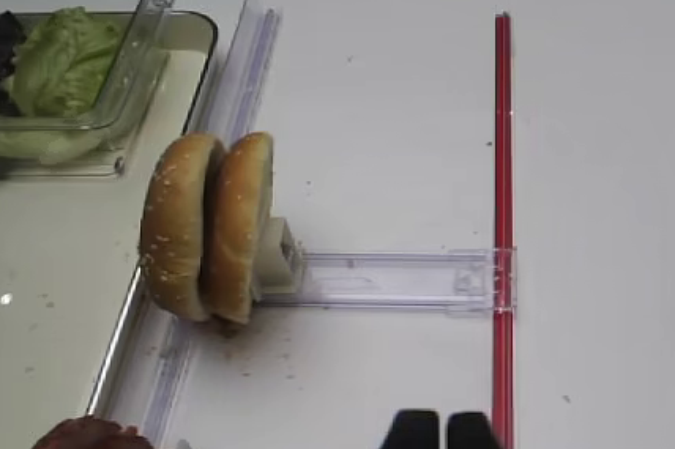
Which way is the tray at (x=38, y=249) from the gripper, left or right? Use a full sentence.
In the photo, the tray at (x=38, y=249) is found to the left of the gripper.
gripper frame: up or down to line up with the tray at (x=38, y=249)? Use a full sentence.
In the gripper frame, pointing straight at the tray at (x=38, y=249) requires the gripper to move down.
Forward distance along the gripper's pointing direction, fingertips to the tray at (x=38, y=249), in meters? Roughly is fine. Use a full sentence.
Along the tool axis, the tray at (x=38, y=249) sits beyond the tool tip by 0.28 m.
